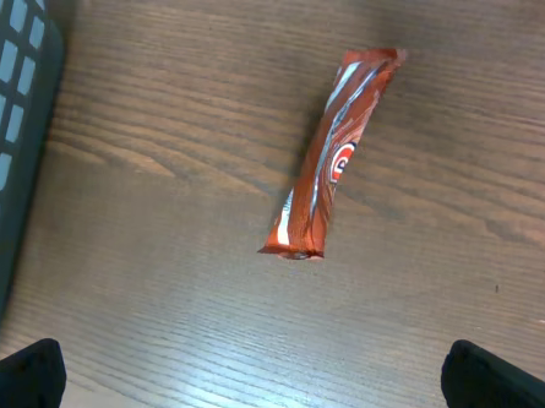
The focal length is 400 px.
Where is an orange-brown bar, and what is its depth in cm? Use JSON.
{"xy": [295, 239], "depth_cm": 26.8}
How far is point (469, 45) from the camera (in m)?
0.309
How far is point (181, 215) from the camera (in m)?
0.325
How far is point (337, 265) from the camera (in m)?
0.306
